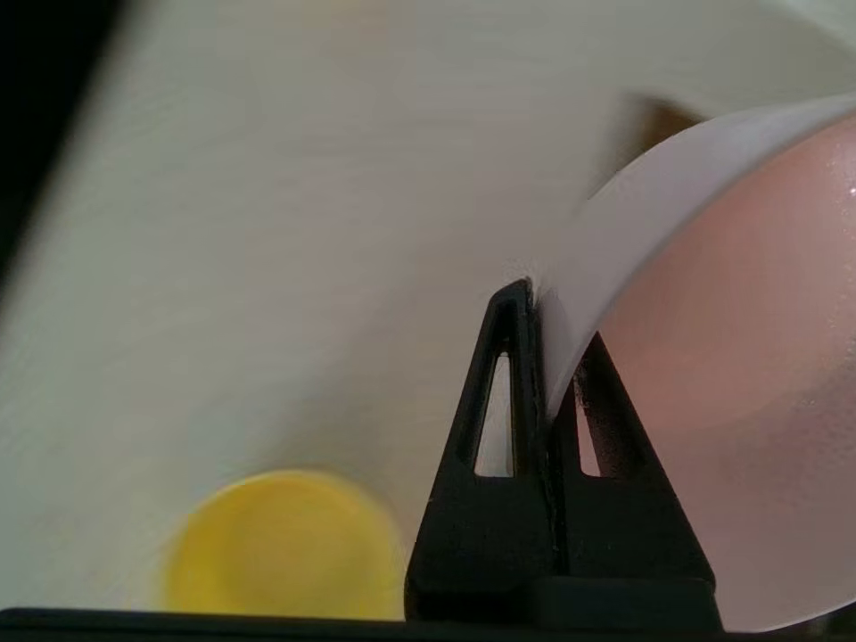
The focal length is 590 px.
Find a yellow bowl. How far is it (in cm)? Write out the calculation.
Location: (284, 551)
Opposite edges: (178, 540), (400, 547)
Size in the image = sqrt((400 - 178)^2 + (547 - 540)^2) = 222 px
Real size ≈ 11.9 cm
Depth = focal length * real size / size in the image = 590 * 11.9 / 222 = 31.6 cm
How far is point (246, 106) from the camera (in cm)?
33.9
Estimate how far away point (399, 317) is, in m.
0.35
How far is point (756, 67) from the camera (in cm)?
42.3
